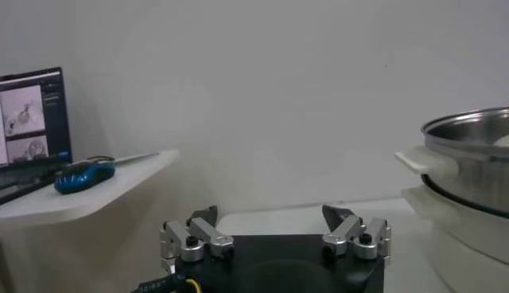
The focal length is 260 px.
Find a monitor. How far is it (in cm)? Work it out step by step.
Location: (32, 111)
Endpoints: (32, 72), (35, 158)
Size in pixels = sqrt((35 - 32)**2 + (158 - 72)**2) = 86 px
Actual size ~ 21.5 cm
Distance = focal length * actual size / size in pixels = 260 * 21.5 / 86 = 65.0 cm
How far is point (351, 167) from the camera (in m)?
0.66
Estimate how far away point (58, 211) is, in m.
0.31
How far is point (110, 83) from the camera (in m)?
0.71
